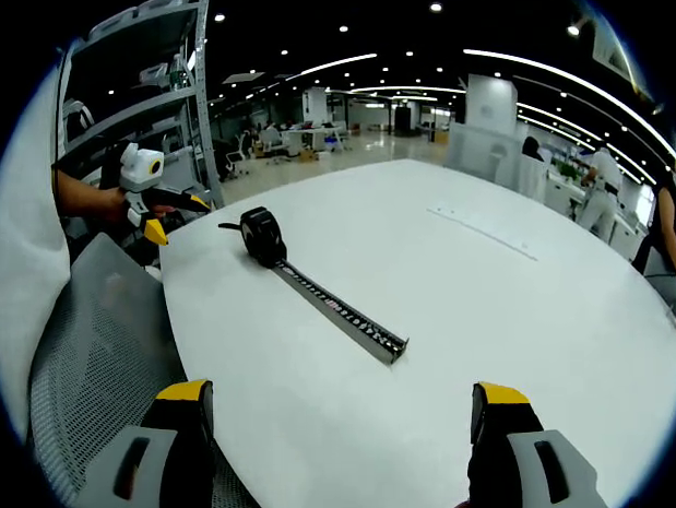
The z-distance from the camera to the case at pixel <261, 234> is 34.6 cm.
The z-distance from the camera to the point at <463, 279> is 30.1 cm.
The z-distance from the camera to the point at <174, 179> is 103.3 cm.
